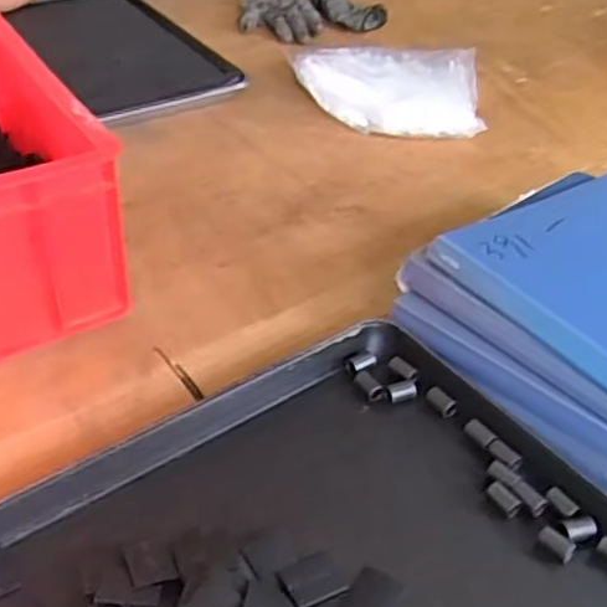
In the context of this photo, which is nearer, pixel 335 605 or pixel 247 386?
pixel 335 605

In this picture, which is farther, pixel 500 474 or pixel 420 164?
pixel 420 164

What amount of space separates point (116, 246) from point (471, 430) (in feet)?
0.93

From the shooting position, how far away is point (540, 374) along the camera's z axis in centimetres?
52.4

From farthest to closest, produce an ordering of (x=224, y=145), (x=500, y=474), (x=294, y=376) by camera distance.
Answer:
1. (x=224, y=145)
2. (x=294, y=376)
3. (x=500, y=474)

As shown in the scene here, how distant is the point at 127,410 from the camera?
0.55 metres

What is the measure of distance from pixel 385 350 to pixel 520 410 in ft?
0.34

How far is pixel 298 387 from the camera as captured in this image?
0.56 meters

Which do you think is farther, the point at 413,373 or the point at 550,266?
the point at 550,266

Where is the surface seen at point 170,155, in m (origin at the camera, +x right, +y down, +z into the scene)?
(-0.134, -0.150, 0.792)

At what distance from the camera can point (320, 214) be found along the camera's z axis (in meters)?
0.73

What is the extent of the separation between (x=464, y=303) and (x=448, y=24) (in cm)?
66.6

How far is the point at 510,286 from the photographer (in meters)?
0.55

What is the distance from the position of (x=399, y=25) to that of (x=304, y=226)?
1.673 feet

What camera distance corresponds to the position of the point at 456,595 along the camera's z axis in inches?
17.30

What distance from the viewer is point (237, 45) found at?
975 mm

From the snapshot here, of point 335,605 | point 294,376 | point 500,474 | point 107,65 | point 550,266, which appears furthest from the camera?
point 107,65

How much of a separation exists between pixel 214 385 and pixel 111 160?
0.564ft

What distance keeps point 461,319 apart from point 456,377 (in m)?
0.04

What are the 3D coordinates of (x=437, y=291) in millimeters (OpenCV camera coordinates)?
(99, -9, 572)

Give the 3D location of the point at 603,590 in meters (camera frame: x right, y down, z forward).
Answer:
(0.174, 0.166, 0.448)

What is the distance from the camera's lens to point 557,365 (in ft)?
1.69

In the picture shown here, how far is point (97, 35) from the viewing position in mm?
1047
